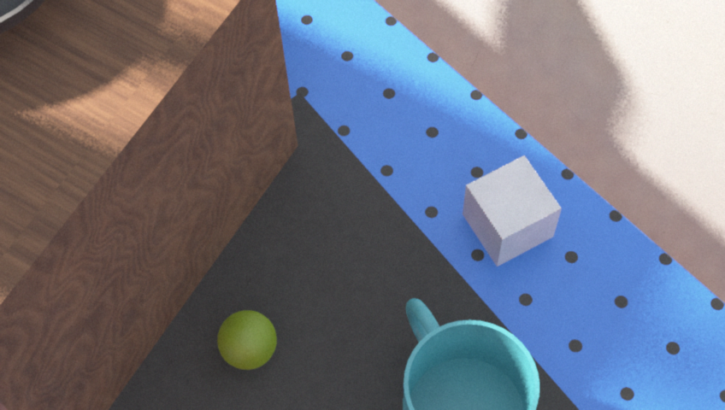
How far off is point (220,78) from whoever took this picture?
A) 142.2 centimeters B) 76.5 centimeters
B

How far off is the block at (510,210) from whoever took this picture?
A) 87.8 centimeters B) 150.1 centimeters
A

How far off is the mug at (467,366) from whoever took this picture?
A) 87.5 centimeters B) 160.3 centimeters C) 47.8 centimeters D) 293.7 centimeters
A

